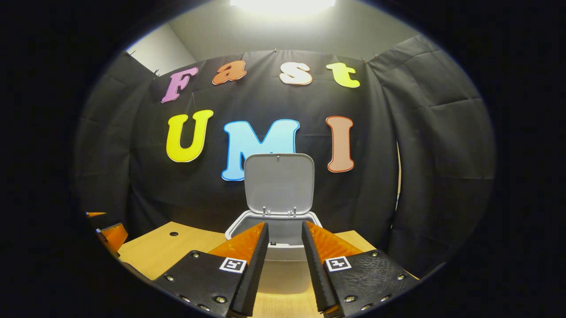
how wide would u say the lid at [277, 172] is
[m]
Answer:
0.193
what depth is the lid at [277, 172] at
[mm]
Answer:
375
